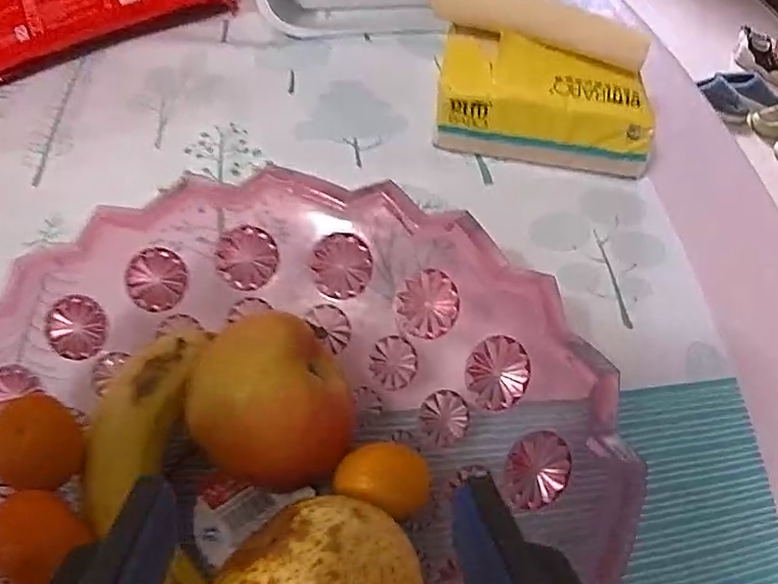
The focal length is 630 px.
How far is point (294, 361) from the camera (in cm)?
22.5
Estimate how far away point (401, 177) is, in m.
0.37
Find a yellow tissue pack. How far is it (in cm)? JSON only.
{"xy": [541, 81], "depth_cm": 33.4}
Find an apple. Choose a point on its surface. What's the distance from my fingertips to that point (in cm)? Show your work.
Where the fingertips would meet: pixel (317, 498), depth ≈ 12.9 cm
Apple: pixel (267, 400), depth ≈ 21.7 cm
Ahead = object depth - fingertip depth = 21.7 - 12.9 = 8.8 cm
Right of the fingertips ≈ -1.7 cm
Down from the fingertips ≈ -1.1 cm
Straight-line distance = √(ahead² + right² + down²) = √(8.8² + (-1.7)² + (-1.1)²) = 9.0 cm
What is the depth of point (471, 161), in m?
0.38
